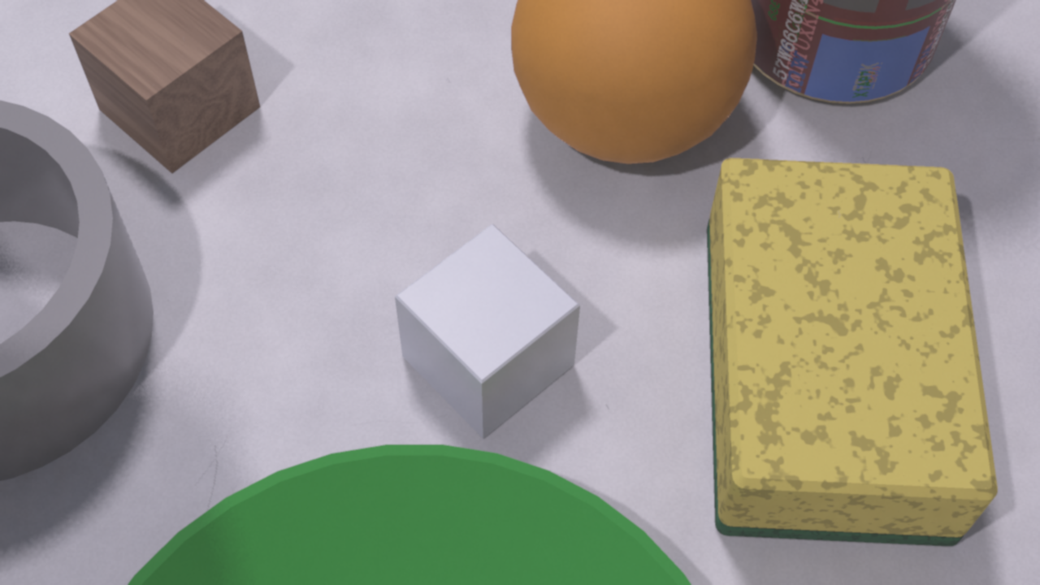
How far back from the lens is the cube located at <487, 329>?

~35.2 cm

How far back from the lens is the block located at <167, 74>?

~39.2 cm

How far back from the lens is the sponge located at <843, 356>?

~34.9 cm

How far back from the lens is the spot at <535, 550>?

~34.3 cm

